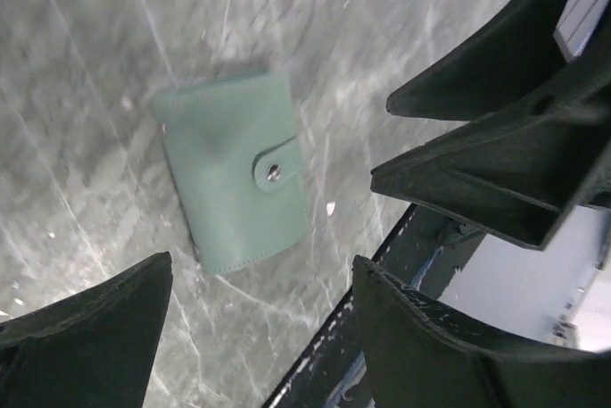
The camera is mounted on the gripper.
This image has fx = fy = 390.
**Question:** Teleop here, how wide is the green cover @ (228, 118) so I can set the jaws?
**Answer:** I'd say 76 millimetres.

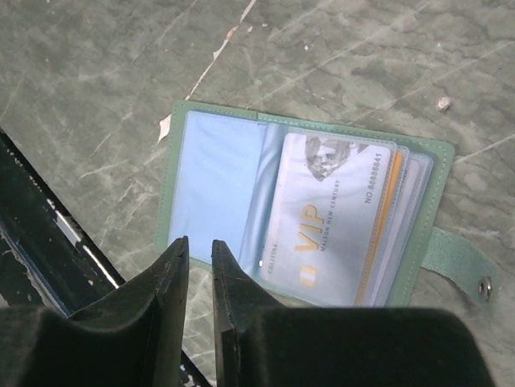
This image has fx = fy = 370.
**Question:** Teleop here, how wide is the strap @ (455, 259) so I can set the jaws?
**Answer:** I'd say 20 millimetres.

